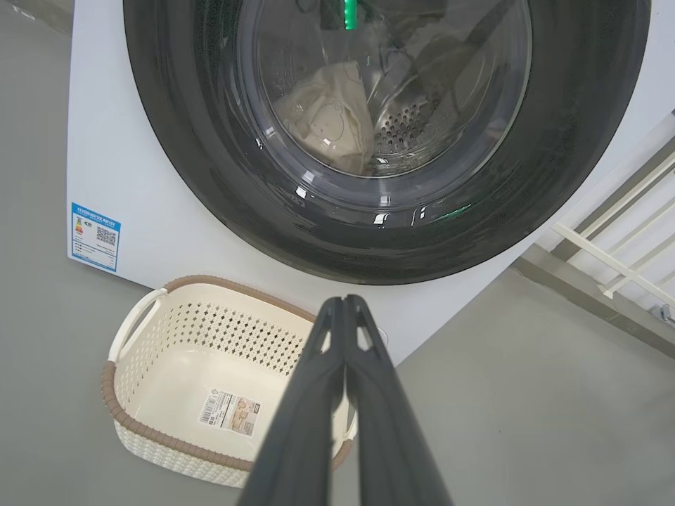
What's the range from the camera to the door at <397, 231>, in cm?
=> Its depth is about 40.8 centimetres.
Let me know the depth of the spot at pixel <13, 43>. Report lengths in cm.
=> I'd estimate 81.2 centimetres.
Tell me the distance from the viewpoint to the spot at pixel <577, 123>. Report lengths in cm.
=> 29.9 centimetres from the camera.
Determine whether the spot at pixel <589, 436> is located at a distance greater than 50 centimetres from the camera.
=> Yep.
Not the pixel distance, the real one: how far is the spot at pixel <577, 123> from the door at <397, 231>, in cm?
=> I get 21.0 centimetres.
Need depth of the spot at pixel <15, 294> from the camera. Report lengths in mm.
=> 461 millimetres, roughly.
